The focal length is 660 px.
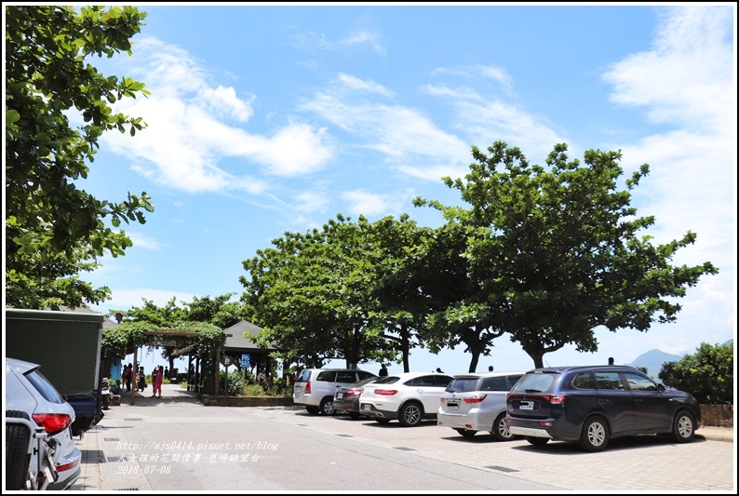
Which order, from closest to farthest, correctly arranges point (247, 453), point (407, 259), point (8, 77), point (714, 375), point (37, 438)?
point (37, 438), point (8, 77), point (247, 453), point (714, 375), point (407, 259)

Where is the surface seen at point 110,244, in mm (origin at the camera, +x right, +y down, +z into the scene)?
(-3668, -53, 9375)

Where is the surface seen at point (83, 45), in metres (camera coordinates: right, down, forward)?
(-4.07, -2.89, 9.43)

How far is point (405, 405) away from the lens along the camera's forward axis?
2025 cm

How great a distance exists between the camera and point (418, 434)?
701 inches

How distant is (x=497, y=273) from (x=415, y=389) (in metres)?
6.39

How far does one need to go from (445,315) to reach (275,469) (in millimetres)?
14112

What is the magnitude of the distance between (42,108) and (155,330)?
1058 inches

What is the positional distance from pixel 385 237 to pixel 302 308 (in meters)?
5.10

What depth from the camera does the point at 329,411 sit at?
26062mm

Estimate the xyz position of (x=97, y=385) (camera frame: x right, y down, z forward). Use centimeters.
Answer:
(-580, 294, 1412)

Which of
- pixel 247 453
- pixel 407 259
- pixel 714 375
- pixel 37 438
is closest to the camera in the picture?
pixel 37 438

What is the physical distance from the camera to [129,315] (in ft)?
146

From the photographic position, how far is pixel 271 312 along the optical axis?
3422 centimetres

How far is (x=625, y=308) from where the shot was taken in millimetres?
21891

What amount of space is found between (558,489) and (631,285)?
15.6 m

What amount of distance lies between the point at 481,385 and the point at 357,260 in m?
18.0

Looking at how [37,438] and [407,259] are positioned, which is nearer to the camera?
[37,438]

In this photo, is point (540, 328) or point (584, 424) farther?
point (540, 328)

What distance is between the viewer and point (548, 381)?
13523 millimetres

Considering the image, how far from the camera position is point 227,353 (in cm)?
4309

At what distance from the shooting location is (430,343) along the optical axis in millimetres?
24625

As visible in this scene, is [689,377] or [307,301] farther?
[307,301]
